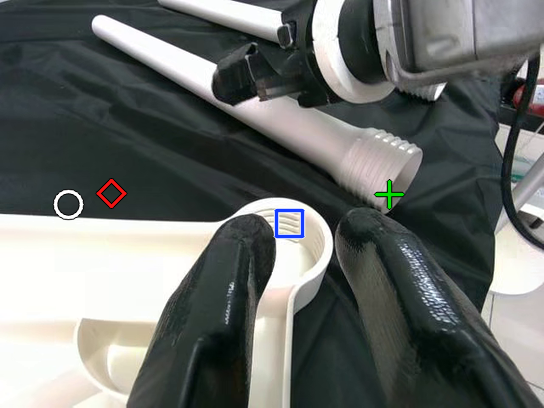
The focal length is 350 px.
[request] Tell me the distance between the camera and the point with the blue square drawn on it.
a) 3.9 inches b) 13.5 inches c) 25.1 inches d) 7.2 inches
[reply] d)
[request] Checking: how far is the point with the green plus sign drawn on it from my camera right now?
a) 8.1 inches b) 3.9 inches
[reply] a)
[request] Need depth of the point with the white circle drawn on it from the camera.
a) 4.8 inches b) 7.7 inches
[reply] b)
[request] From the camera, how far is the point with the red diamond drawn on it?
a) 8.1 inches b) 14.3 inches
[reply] a)
